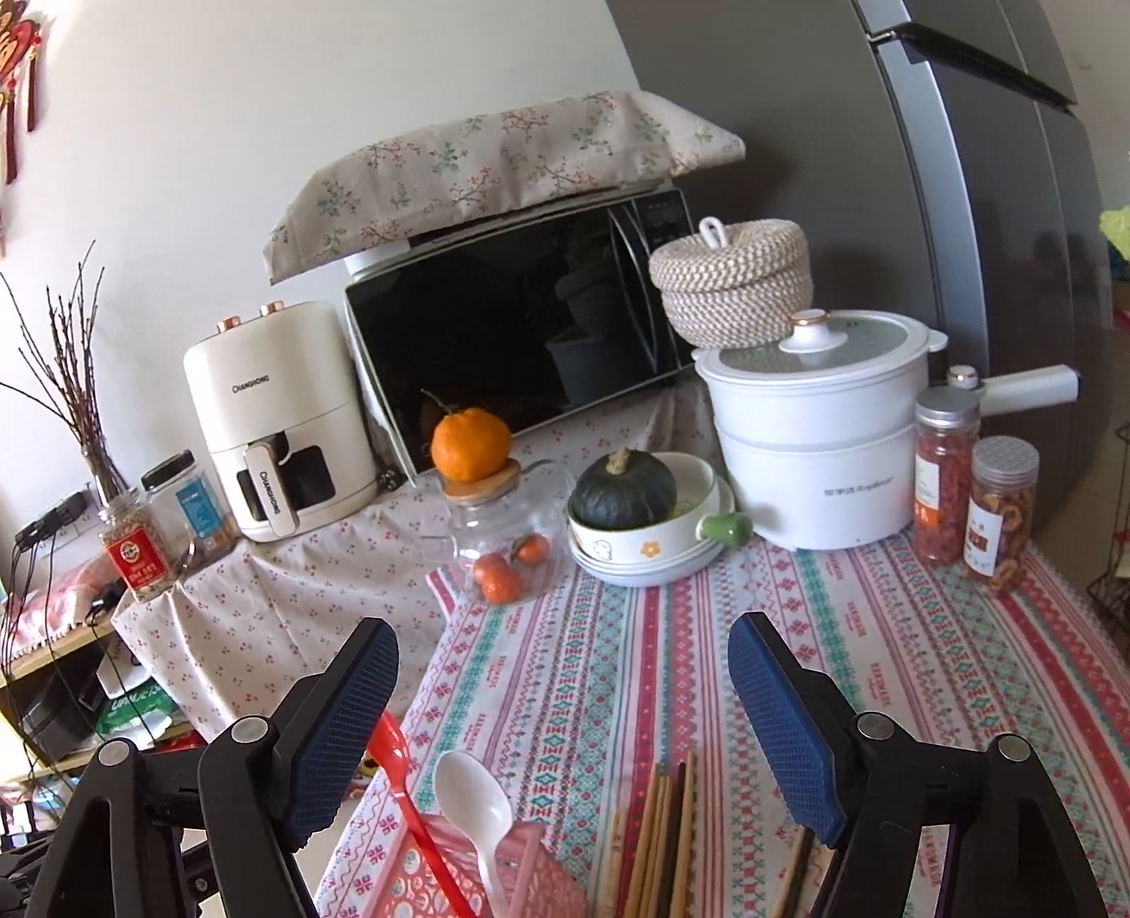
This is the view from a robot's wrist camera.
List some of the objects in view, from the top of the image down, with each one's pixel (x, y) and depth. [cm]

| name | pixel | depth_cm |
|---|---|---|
| black microwave oven | [532, 318] | 62.4 |
| white air fryer | [274, 393] | 58.5 |
| glass jar | [948, 420] | 32.6 |
| white electric pot | [814, 426] | 39.2 |
| orange fruit | [470, 445] | 50.8 |
| dark green pumpkin | [624, 489] | 48.6 |
| white bowl | [698, 498] | 50.1 |
| glass jar | [1001, 503] | 29.0 |
| glass jar | [195, 520] | 60.4 |
| glass jar | [508, 535] | 56.0 |
| glass jar | [131, 537] | 54.7 |
| white plastic spoon | [468, 796] | 20.0 |
| wooden chopstick | [669, 842] | 25.8 |
| wooden chopstick | [640, 860] | 25.0 |
| wooden chopstick | [681, 878] | 23.1 |
| wooden chopstick | [609, 884] | 24.0 |
| wooden chopstick | [786, 900] | 19.5 |
| wooden chopstick | [649, 904] | 22.0 |

